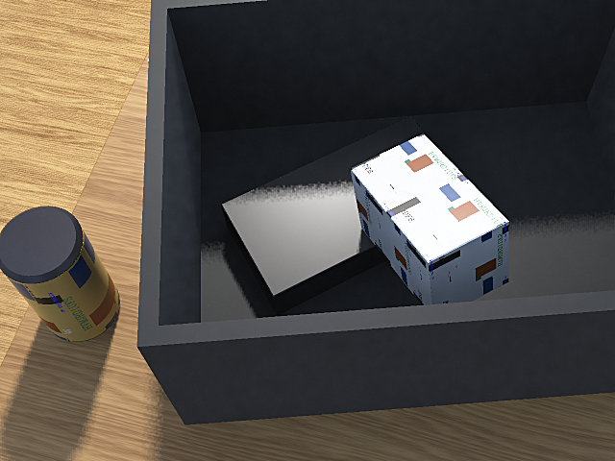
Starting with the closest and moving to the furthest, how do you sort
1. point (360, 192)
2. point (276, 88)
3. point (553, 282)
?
point (360, 192), point (553, 282), point (276, 88)

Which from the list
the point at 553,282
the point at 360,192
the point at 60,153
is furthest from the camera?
the point at 60,153

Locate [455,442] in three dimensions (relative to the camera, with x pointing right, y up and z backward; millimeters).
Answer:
(116, -166, -657)

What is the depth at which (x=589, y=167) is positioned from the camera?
0.77 m

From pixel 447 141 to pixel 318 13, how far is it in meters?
0.19

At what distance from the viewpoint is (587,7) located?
696 millimetres

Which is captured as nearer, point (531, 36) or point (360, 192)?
point (360, 192)

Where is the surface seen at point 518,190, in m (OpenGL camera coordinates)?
(0.192, 0.036, -0.763)

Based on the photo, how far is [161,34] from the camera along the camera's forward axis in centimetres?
65.4

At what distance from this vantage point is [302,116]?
801 millimetres

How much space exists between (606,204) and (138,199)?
1.400 ft

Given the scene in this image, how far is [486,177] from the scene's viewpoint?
2.532 feet

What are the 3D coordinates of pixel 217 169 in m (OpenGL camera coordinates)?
(-0.085, 0.058, -0.791)

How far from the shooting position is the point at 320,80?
75.6 cm

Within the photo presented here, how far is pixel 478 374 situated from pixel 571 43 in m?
0.31

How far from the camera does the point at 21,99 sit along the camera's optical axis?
6.322 ft

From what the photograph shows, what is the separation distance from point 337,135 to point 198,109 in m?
0.13

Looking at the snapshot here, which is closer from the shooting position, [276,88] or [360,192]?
[360,192]

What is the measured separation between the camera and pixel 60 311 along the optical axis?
0.66 m

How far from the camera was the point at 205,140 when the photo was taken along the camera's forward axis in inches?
31.81

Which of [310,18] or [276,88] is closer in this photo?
[310,18]

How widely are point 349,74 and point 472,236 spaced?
0.761 feet

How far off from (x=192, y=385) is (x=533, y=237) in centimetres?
33.2
